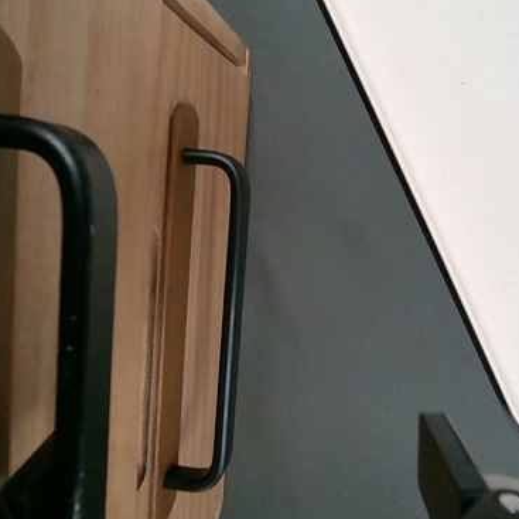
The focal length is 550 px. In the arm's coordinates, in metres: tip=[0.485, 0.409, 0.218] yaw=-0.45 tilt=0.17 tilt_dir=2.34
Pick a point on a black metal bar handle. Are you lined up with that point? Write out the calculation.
Black metal bar handle: pixel (181, 477)
Going straight down, the gripper lands at: (329, 289)
Offset right in the image ≈ -0.062 m
Offset up in the image ≈ -0.072 m
Image right, in the arm's axes = (cos(yaw), sin(yaw)) = (cos(-0.45), sin(-0.45)) = (0.900, -0.435)
Image up, in the arm's axes = (-sin(yaw), cos(yaw)) = (0.435, 0.900)
Move = offset right × image right + offset up × image up = -0.062 × (0.900, -0.435) + (-0.072) × (0.435, 0.900) = (-0.087, -0.038) m
Target = tip + move = (0.485, 0.409) + (-0.087, -0.038) = (0.398, 0.371) m
Distance to move = √((-0.087)² + (-0.038)²) = 0.095 m
Lined up (within 0.02 m)? 0.095 ≥ 0.02, so no
